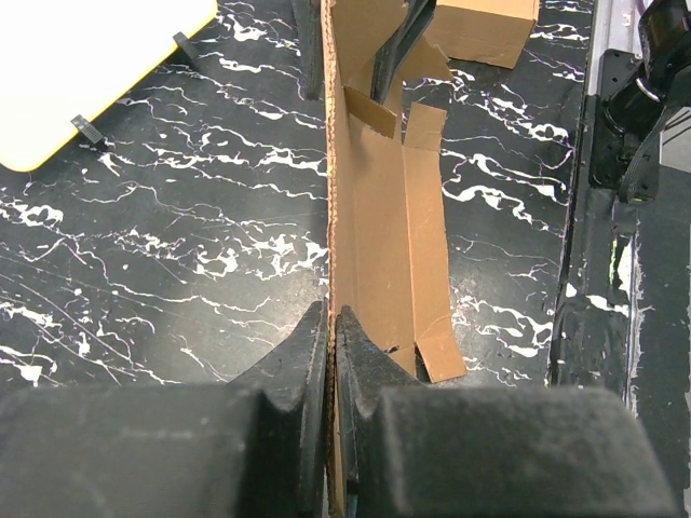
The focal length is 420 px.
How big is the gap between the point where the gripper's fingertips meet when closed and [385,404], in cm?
11.6

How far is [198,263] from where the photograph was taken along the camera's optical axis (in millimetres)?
415

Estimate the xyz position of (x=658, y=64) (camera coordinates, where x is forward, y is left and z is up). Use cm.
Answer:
(38.3, -29.3, 18.1)

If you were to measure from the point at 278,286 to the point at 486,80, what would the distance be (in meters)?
0.350

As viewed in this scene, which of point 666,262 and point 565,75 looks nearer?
point 666,262

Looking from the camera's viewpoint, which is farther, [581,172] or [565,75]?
[565,75]

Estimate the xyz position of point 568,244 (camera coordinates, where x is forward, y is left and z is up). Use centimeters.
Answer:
(43.1, -23.7, 1.8)

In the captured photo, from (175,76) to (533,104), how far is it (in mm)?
423

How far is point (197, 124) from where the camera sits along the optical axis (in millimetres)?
474

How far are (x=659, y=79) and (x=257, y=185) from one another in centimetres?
40.3

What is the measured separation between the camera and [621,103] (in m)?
0.452

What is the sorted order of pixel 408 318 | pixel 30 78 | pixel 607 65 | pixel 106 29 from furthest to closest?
pixel 607 65
pixel 106 29
pixel 30 78
pixel 408 318

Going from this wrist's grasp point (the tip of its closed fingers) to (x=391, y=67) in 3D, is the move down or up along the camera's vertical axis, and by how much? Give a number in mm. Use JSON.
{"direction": "up", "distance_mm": 136}

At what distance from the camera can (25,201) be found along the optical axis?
0.437 m

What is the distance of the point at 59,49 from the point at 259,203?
25.6 cm

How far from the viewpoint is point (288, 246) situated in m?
0.423

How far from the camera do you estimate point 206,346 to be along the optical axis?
1.271 ft

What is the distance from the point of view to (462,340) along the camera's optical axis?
0.394 meters

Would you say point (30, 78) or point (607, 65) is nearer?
point (30, 78)

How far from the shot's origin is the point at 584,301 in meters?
0.411

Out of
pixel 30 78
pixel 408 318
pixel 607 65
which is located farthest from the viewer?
pixel 607 65

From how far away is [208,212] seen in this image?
436mm

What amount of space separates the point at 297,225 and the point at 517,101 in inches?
11.80

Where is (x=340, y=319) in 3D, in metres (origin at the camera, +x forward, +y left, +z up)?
(0.125, -0.001, -0.017)

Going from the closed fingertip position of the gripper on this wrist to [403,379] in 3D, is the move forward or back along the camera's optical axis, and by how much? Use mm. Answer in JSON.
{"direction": "back", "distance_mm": 66}

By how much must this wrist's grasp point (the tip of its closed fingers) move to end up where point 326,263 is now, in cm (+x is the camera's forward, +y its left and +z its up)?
(26.8, 0.9, 1.7)

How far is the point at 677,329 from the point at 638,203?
13.7 centimetres
